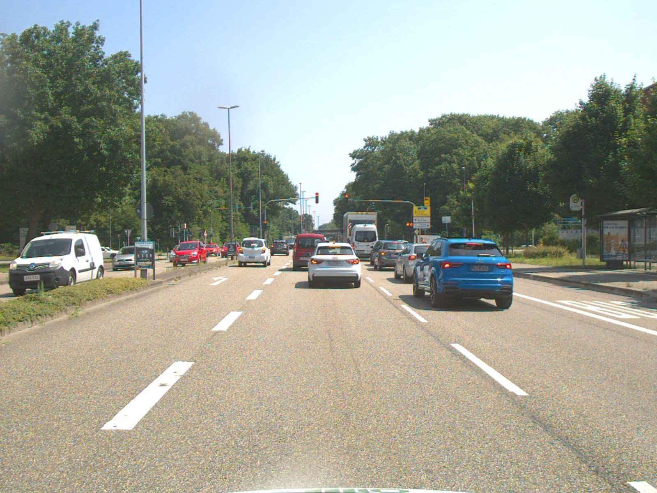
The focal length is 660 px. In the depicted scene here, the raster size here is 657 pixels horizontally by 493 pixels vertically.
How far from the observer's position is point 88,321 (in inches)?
490

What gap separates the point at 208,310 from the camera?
14.5 m

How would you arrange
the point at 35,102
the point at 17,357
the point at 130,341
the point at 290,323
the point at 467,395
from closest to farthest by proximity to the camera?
the point at 467,395
the point at 17,357
the point at 130,341
the point at 290,323
the point at 35,102

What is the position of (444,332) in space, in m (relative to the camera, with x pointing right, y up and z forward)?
(1.97, -1.39, 11.24)

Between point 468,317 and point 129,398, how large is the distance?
8.63 metres

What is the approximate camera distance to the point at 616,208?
99.3 feet

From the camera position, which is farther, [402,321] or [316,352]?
[402,321]

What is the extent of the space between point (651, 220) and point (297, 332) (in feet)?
81.4

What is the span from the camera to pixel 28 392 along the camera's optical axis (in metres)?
6.62

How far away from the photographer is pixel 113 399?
21.2 feet

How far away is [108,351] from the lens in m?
9.13

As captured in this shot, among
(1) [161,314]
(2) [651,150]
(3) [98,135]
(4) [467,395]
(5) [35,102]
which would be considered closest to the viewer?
(4) [467,395]

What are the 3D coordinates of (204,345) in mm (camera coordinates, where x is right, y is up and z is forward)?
(-1818, -1381, 9724)

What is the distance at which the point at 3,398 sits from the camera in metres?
6.47

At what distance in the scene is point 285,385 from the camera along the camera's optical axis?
7.14 metres

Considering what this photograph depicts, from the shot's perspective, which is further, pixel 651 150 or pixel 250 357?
pixel 651 150

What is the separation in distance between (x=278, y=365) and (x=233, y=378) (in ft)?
3.80

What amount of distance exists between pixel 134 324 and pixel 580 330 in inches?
317

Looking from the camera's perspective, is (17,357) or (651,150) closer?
(17,357)

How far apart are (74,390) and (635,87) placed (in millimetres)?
31665

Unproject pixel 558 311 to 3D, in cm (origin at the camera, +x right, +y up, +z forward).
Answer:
(519, -139, 1505)

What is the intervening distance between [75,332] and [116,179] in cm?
3890

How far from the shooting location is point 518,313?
1461cm
